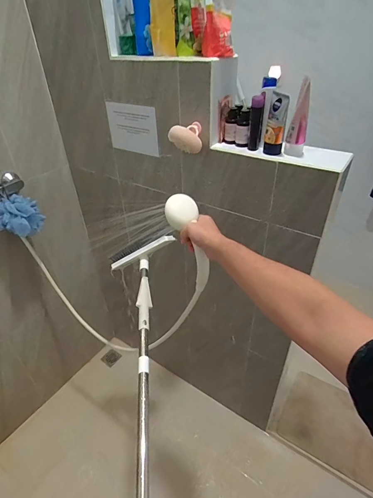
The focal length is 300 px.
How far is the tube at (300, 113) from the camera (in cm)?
71.1
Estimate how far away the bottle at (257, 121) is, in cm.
76.8
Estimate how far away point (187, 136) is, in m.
0.776
